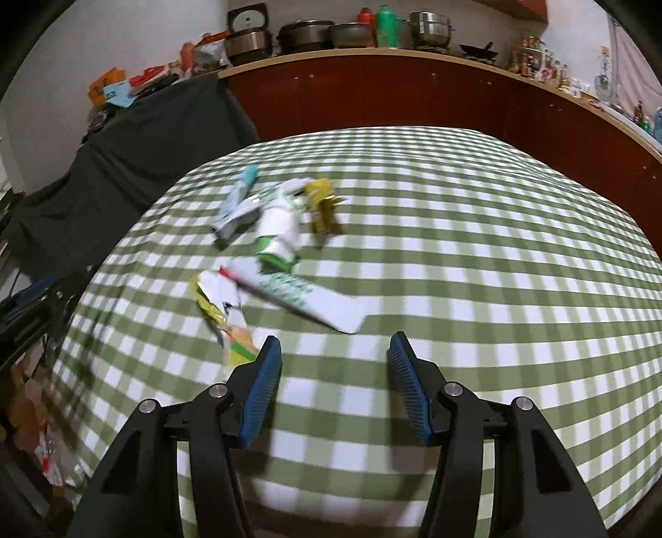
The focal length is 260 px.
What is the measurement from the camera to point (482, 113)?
3.702ft

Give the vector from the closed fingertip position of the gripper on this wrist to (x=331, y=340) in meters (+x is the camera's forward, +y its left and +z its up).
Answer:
(0.006, 0.003, 0.003)

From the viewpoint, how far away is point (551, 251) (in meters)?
0.164

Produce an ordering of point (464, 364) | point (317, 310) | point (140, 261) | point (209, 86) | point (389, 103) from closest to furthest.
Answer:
1. point (464, 364)
2. point (317, 310)
3. point (140, 261)
4. point (209, 86)
5. point (389, 103)

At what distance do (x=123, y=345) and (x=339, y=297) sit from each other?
0.170 metres

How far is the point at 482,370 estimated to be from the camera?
0.376 feet

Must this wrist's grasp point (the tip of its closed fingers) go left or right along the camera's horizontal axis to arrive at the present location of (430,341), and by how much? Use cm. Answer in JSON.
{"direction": "right", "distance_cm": 5.1}

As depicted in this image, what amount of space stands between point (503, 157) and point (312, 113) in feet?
3.452

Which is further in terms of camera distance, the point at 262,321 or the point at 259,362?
the point at 262,321

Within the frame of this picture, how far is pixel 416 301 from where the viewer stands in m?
0.146

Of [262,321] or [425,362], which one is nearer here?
[425,362]

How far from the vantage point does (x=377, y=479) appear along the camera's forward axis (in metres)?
0.088

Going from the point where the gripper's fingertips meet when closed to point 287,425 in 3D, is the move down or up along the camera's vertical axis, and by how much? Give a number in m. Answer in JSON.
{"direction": "down", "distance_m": 0.034}

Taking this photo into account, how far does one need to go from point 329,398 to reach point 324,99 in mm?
1316

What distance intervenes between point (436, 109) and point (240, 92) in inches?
41.24

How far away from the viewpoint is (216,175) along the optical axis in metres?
0.305

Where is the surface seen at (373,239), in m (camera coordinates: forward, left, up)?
(0.188, -0.029, 0.029)

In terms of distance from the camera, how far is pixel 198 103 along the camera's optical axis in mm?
890

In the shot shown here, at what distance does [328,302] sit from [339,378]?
0.046 m

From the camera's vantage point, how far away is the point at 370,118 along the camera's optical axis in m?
1.138

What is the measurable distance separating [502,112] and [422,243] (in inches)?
68.88

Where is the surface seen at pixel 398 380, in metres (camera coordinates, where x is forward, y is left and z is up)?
(0.101, -0.028, -0.044)

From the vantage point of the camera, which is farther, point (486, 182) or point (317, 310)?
point (486, 182)

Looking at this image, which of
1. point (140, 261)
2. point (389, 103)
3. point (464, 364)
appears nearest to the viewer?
point (464, 364)

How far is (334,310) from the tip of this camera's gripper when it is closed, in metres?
0.025

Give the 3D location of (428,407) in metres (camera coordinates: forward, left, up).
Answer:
(0.070, -0.030, -0.041)

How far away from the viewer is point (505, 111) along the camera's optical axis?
1119mm
